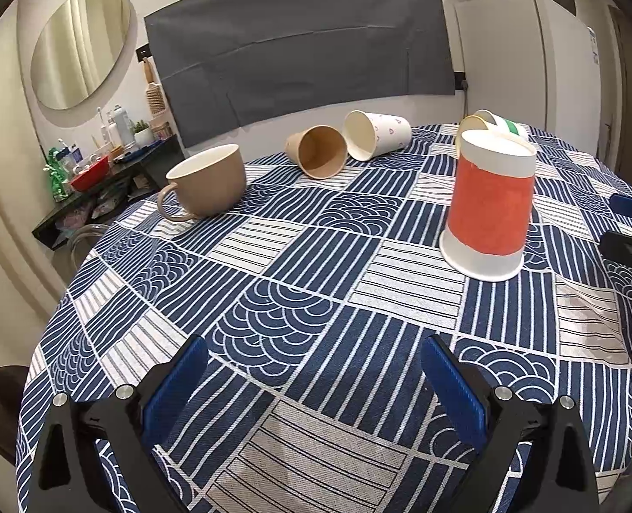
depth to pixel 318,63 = 0.768 meters.
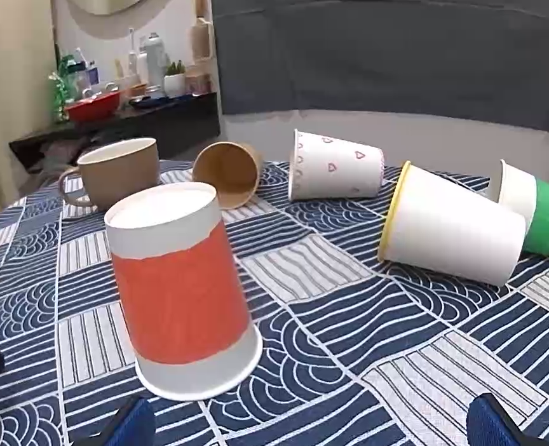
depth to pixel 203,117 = 1.091 meters.
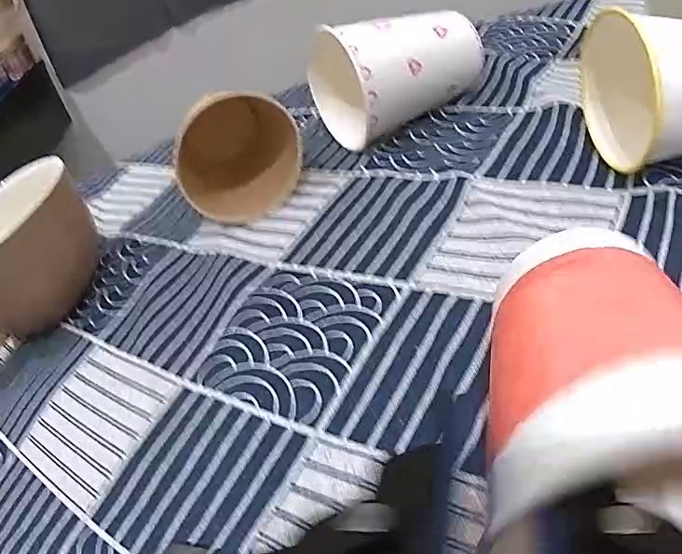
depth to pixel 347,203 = 0.294 meters.
